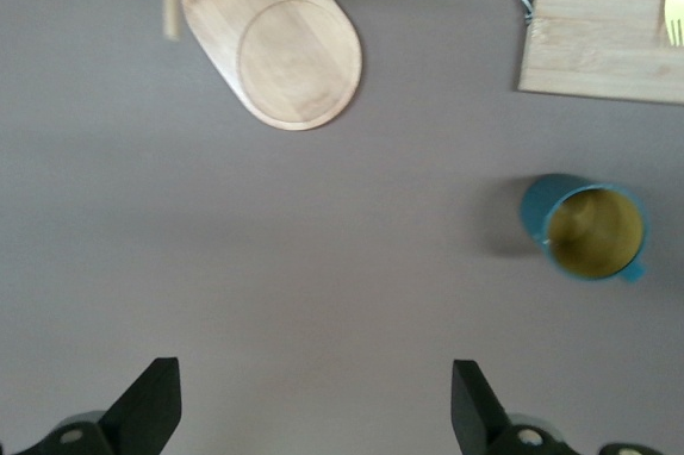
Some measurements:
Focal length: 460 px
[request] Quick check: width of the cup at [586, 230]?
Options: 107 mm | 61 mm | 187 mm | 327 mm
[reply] 107 mm
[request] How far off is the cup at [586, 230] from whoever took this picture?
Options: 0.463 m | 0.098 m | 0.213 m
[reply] 0.463 m
